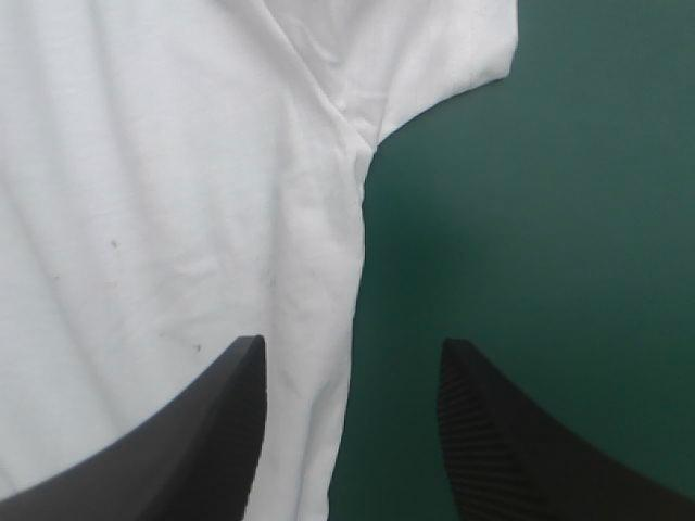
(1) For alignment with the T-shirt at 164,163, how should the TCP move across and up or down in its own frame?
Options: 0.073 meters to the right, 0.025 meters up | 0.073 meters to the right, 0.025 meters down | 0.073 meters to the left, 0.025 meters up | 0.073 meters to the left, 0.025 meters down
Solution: 0.073 meters to the left, 0.025 meters up
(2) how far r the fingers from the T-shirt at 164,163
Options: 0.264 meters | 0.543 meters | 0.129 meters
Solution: 0.129 meters
